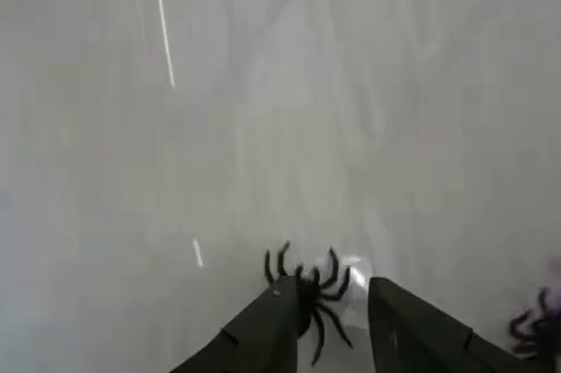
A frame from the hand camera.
The TCP must translate sideways to align with the black spider at column 309, row 293, by 0.6cm to the left.
The camera sees the black spider at column 309, row 293 at a depth of 12.0cm.
